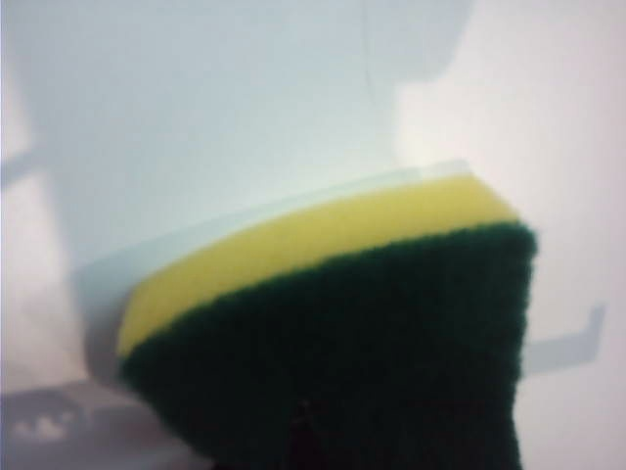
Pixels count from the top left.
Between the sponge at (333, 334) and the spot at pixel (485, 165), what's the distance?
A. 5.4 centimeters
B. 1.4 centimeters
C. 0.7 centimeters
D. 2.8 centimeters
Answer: A
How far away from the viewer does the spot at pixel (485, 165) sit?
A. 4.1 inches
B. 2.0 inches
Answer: A
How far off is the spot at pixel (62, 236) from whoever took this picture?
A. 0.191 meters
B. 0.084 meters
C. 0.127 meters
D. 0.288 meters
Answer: B
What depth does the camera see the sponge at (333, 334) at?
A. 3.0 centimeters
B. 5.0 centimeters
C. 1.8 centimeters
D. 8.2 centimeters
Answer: D
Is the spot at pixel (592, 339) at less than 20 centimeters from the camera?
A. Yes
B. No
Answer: A
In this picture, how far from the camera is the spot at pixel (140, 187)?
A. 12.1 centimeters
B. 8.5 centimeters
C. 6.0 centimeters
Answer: B
